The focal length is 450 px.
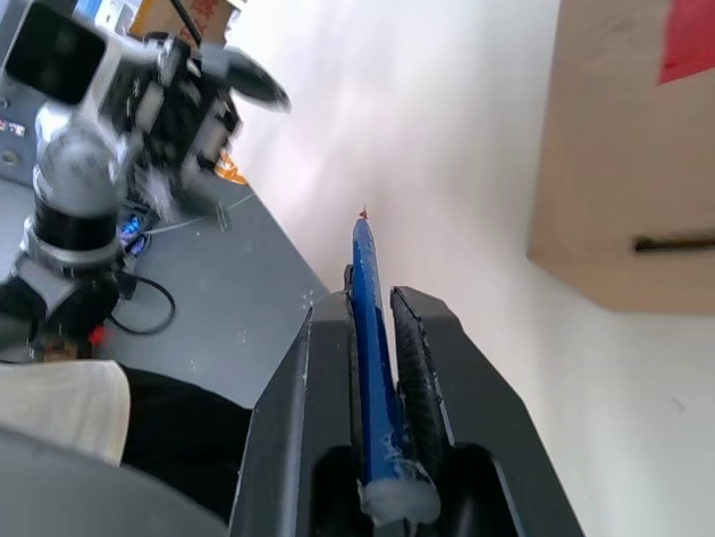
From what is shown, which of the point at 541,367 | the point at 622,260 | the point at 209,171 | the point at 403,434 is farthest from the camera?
the point at 209,171

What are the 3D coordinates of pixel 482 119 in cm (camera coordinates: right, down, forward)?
(7.0, -8.3, 25.0)

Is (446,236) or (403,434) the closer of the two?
(403,434)

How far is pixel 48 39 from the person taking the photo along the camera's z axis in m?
0.20

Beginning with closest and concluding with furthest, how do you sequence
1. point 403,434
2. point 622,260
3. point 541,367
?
point 403,434, point 622,260, point 541,367

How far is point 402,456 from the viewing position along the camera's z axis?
0.201ft

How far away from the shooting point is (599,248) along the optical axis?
12.2 cm

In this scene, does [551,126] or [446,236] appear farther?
[446,236]

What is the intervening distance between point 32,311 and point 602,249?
1.333 feet

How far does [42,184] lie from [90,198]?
0.03m

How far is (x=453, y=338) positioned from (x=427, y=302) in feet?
0.04

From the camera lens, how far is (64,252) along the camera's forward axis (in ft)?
1.13

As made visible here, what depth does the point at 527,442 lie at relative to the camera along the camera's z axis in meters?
0.06

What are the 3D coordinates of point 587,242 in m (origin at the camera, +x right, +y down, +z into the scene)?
(0.064, -0.007, 0.125)

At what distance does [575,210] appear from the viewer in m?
0.13

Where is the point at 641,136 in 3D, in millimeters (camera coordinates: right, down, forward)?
(78, -36, 123)

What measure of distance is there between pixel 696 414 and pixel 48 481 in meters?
0.26

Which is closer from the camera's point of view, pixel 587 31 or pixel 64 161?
pixel 587 31

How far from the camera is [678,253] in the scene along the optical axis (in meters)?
0.11

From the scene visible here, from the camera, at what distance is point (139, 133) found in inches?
9.03

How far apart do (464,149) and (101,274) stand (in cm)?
30.9

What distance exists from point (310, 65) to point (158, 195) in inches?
9.62

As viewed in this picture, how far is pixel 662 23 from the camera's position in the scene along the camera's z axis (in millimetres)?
127
